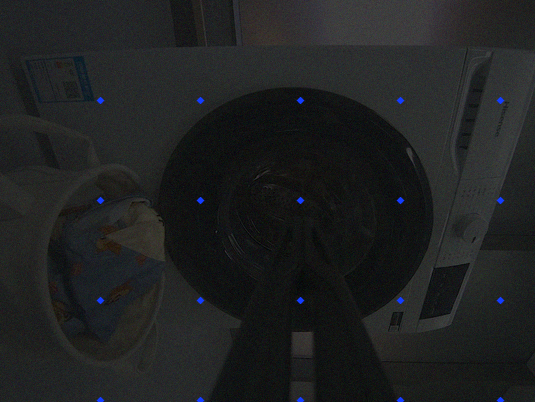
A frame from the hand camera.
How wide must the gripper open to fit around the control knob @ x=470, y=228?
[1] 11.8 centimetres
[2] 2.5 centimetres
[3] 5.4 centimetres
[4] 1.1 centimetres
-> 3
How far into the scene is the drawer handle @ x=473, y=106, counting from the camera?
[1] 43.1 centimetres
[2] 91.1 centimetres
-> 1
